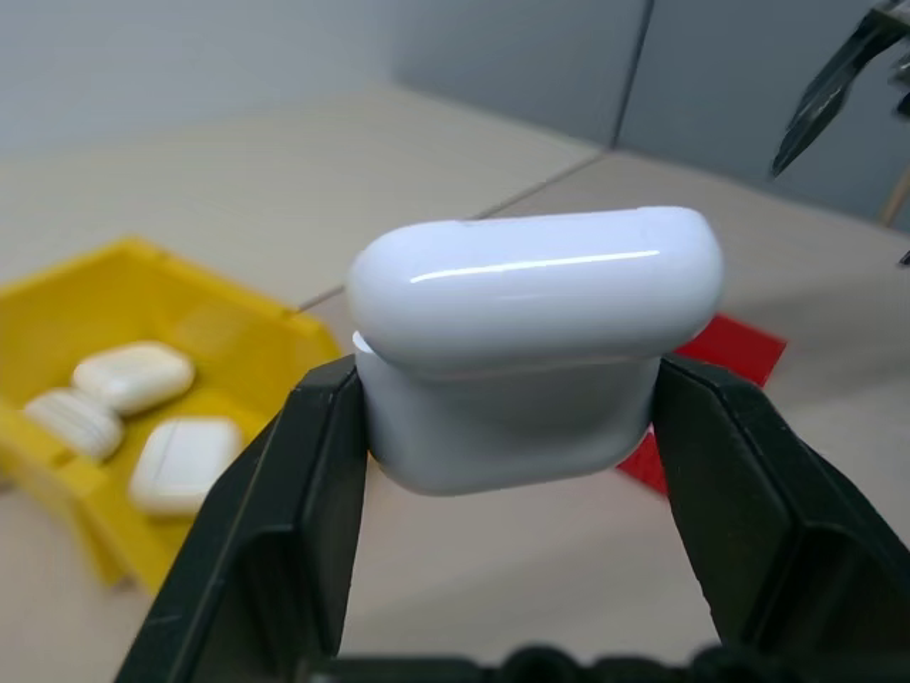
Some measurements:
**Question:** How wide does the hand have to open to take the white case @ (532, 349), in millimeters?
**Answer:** 48 mm

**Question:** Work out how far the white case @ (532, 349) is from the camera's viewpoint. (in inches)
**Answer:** 2.8 in

